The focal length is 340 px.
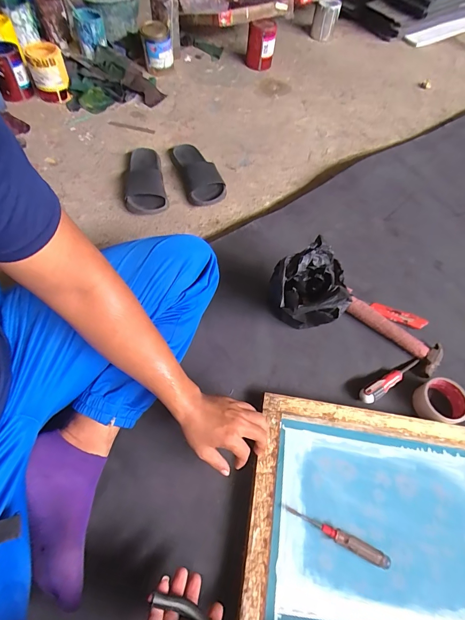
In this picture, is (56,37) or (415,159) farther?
(56,37)

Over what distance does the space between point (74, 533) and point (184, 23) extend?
1546 millimetres

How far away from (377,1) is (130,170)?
122.1cm

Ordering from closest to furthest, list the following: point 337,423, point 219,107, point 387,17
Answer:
point 337,423 → point 219,107 → point 387,17

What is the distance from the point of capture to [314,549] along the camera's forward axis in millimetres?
535

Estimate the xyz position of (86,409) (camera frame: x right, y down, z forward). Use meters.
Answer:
(-0.239, 0.163, 0.549)

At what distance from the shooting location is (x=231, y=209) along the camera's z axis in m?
0.936

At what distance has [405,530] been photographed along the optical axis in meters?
0.560

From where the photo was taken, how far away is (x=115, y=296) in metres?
0.428

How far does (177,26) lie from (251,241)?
2.955 feet

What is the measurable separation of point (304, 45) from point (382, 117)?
48.1 centimetres

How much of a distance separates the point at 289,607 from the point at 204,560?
139 millimetres

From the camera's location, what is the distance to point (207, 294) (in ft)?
2.071

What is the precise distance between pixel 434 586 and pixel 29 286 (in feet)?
2.384

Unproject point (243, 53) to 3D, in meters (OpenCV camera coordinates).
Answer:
(0.043, -0.963, 1.257)

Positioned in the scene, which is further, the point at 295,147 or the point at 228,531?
the point at 295,147

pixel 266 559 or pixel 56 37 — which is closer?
pixel 266 559

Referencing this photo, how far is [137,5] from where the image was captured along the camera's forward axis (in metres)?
1.129

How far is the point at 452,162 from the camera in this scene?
0.961 meters

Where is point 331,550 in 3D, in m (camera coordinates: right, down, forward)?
(0.158, 0.387, 0.538)

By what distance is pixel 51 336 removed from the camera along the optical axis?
1.681 ft

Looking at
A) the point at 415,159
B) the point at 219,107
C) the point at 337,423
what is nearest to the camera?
the point at 337,423

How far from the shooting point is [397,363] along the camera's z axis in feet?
2.295
